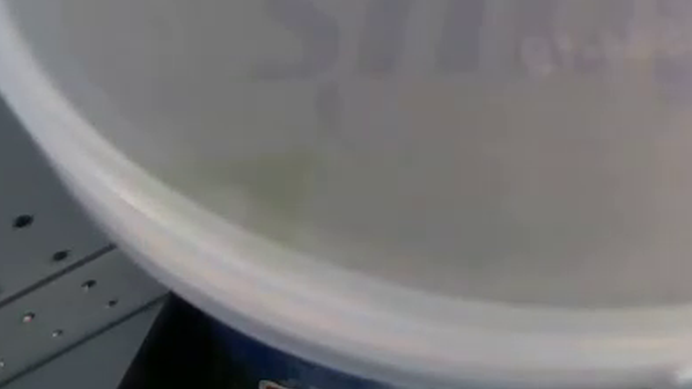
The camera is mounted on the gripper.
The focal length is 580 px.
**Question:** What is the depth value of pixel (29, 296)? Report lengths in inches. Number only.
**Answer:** 7.6

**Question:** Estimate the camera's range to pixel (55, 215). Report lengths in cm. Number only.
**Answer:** 17.2

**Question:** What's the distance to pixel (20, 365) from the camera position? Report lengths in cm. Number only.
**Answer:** 22.1

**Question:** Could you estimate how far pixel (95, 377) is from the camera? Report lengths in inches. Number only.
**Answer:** 8.9

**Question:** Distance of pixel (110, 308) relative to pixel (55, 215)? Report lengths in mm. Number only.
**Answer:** 69

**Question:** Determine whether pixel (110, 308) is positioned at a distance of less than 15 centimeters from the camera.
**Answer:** no

